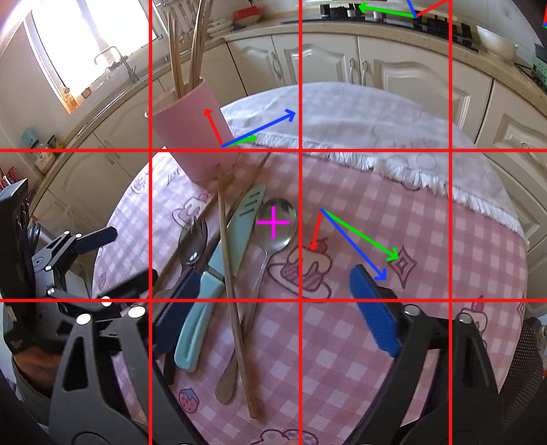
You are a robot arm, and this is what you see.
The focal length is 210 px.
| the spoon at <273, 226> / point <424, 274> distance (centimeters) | 13.7 |
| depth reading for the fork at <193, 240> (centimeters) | 19.7 |
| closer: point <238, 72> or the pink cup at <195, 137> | pink cup at <195, 137> |
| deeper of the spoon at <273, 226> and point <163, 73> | point <163, 73> |
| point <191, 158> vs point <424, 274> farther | point <191, 158> |
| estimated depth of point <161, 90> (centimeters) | 83.7 |
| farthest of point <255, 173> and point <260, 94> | point <260, 94> |
